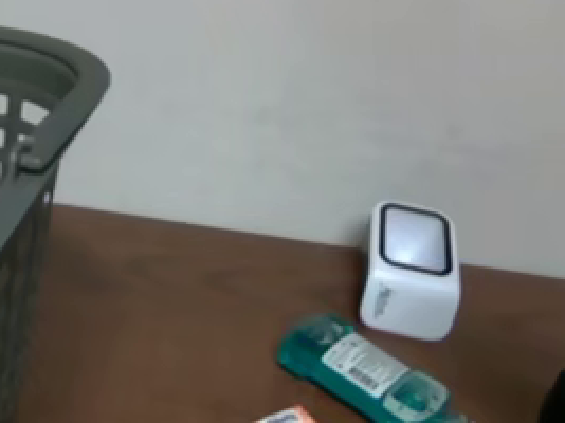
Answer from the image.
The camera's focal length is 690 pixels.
Query: How far from the camera would you say the spot at pixel <94, 94> is in cm? Just the number.
Result: 34
Query: What's the distance to the spot at pixel <274, 362> from the camera position in cm? Just the number.
Result: 61
Query: the depth at the spot at pixel <563, 204> in cm? Just the number.
Result: 81
Query: Does the spot at pixel <85, 335> fall at a range of less than 140 cm from the camera? (Y/N)
Result: Y
Query: Estimate how far from the lens the spot at pixel <305, 388> is. Use cm. Just the number.
Result: 60
Query: For the spot at pixel <295, 178> and the spot at pixel <22, 402>, how much farther from the camera is the first in cm? Just the number.
Result: 26
Query: How far from the spot at pixel <295, 178> is the spot at pixel <94, 94> in cm? Just the number.
Result: 44
